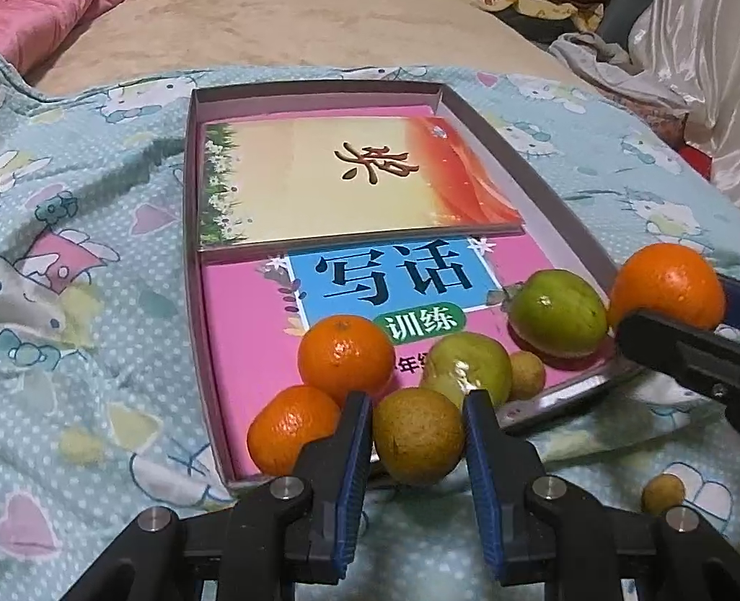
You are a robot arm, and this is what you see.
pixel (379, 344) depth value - 17.6 cm
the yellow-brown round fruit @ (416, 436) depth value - 10.8 cm
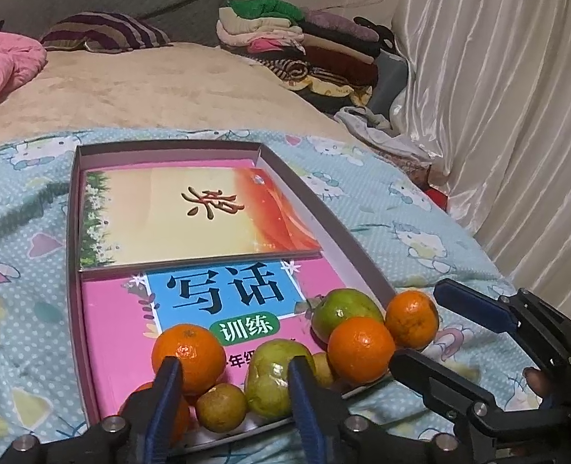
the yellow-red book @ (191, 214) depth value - 26.1 cm
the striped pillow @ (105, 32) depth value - 95.5 cm
